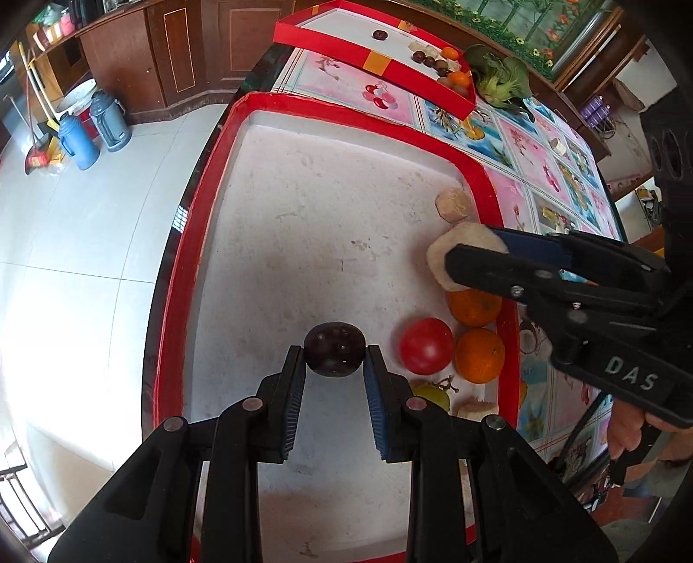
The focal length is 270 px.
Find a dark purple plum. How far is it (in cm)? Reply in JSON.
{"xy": [334, 349], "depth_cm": 11.1}
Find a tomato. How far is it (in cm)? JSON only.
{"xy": [427, 345], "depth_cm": 12.9}
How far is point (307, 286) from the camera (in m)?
0.15
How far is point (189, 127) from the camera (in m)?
1.03
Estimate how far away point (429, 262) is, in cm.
13.3
